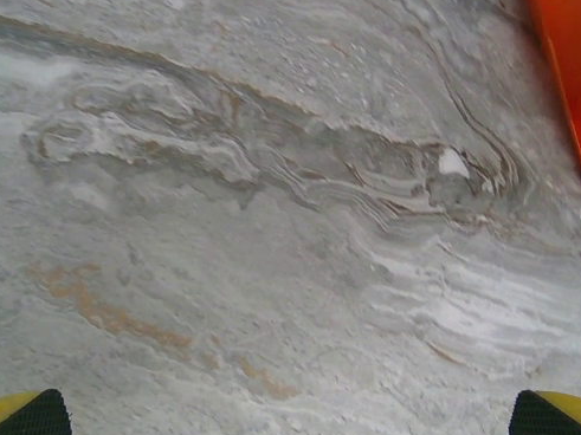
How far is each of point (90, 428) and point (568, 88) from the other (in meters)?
0.35

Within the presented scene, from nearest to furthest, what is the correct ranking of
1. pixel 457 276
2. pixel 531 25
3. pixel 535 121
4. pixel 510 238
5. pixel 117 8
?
pixel 117 8 < pixel 457 276 < pixel 510 238 < pixel 535 121 < pixel 531 25

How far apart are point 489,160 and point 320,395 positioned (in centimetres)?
18.1

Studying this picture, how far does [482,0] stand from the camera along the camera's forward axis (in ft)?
1.11

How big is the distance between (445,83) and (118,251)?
22.2cm

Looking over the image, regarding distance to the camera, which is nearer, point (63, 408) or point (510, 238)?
point (63, 408)

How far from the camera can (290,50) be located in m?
0.26

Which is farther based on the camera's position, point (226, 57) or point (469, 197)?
point (469, 197)

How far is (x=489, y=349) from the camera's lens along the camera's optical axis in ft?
0.82

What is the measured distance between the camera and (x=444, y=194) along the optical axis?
27.1cm

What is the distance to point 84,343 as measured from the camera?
0.18 metres

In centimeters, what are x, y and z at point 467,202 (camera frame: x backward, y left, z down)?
(-27.6, -10.5, -0.8)

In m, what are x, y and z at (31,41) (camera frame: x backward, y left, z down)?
(-0.212, 0.118, -0.080)

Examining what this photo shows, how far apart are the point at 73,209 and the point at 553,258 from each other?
272mm

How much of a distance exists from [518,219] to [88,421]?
0.848 feet

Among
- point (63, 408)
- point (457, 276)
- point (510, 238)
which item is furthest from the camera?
point (510, 238)

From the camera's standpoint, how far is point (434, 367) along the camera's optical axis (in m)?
0.23

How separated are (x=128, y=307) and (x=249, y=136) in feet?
0.34

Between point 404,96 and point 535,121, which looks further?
point 535,121

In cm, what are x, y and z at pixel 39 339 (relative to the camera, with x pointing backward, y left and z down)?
(-17.6, 9.8, 4.8)

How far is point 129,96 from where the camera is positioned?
0.22m

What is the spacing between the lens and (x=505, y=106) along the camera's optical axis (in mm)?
312

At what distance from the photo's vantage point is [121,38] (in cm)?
22.8
